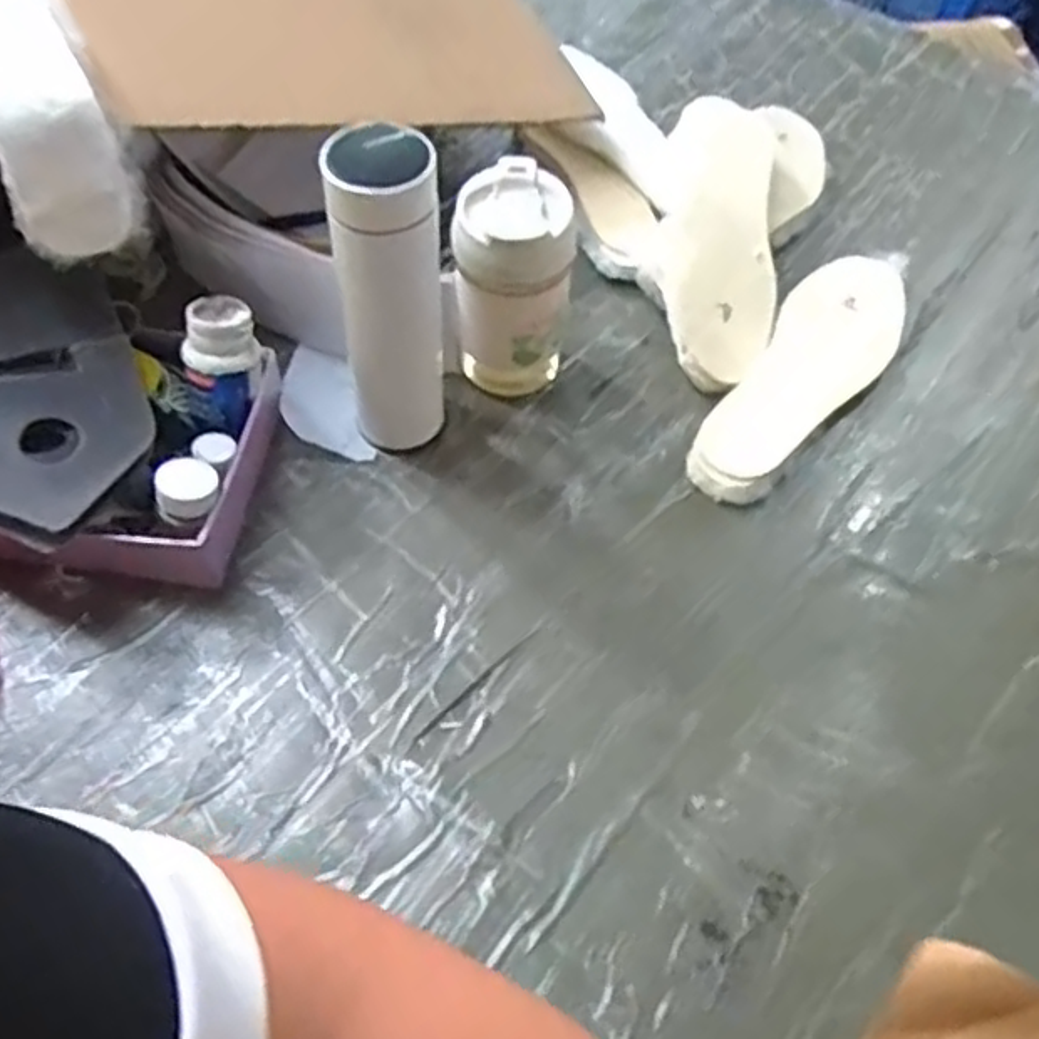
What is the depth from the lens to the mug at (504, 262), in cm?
68.9
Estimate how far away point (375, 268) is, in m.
0.605
